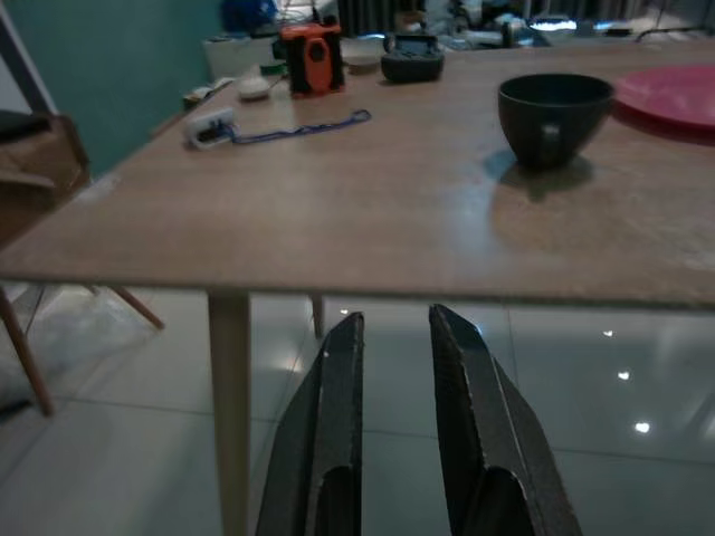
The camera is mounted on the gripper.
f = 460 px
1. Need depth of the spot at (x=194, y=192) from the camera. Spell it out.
Forty-four centimetres.
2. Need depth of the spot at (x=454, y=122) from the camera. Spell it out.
Fifty-two centimetres.
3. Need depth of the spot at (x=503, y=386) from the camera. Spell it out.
Eight centimetres.
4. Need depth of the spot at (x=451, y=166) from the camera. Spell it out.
Forty-four centimetres.
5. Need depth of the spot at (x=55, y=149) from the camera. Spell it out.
Ninety-seven centimetres.
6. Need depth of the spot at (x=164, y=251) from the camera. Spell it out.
Thirty-six centimetres.
